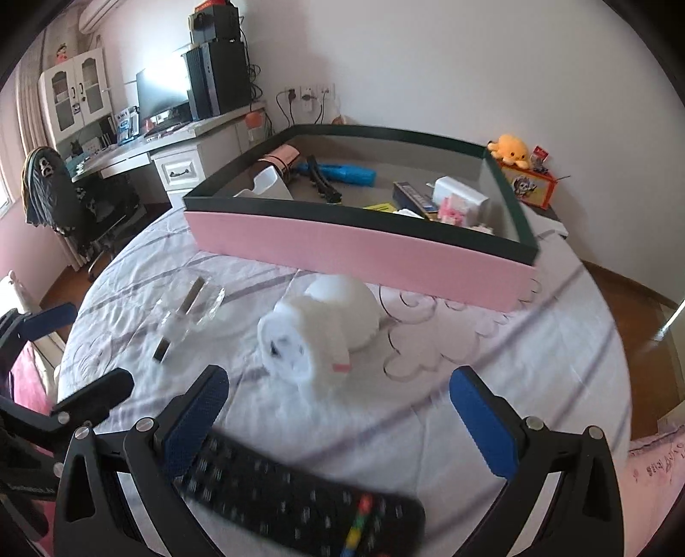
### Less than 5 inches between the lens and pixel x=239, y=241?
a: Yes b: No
b: No

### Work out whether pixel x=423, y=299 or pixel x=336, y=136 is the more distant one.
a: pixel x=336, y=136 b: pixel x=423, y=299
a: pixel x=336, y=136

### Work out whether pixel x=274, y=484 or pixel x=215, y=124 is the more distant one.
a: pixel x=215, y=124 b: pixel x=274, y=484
a: pixel x=215, y=124

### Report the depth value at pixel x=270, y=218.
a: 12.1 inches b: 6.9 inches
b: 6.9 inches

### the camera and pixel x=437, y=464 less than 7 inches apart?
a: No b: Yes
b: Yes

